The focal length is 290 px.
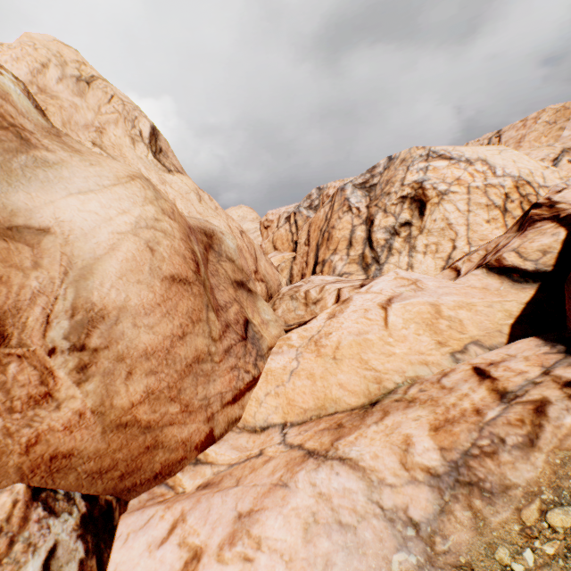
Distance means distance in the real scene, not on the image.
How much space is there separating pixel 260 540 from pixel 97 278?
5.34 meters

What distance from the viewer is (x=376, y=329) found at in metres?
8.34

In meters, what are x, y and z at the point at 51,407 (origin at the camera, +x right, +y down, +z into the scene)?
(-3.79, 1.97, 4.62)

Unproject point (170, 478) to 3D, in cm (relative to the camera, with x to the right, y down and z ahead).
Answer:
(-268, 451, 667)

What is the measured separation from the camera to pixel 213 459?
701 cm

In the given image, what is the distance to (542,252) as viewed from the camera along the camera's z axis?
26.8ft

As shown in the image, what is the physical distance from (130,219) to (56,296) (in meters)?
2.00

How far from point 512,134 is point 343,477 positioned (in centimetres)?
8725

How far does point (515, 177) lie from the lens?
57.3 feet

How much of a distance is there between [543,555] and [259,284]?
1169 centimetres

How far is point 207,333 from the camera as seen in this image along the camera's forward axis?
6930 mm

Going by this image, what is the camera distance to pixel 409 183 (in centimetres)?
2047

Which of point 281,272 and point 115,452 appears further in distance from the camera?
point 281,272

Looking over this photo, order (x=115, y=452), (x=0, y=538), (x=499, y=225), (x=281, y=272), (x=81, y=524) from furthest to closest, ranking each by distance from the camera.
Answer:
(x=281, y=272)
(x=499, y=225)
(x=115, y=452)
(x=81, y=524)
(x=0, y=538)

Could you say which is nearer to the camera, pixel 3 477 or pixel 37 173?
pixel 3 477

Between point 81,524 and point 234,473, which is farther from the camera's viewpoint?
point 234,473

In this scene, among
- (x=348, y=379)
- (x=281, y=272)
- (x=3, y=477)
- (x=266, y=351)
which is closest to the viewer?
(x=3, y=477)

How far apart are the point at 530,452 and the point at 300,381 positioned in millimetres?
5122

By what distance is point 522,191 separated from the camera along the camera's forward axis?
1731 centimetres

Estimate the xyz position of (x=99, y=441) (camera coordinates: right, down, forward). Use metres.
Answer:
(-3.41, 2.85, 5.23)

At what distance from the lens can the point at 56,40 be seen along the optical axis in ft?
42.4

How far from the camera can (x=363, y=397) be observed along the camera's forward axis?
289 inches

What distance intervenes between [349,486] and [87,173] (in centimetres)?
815
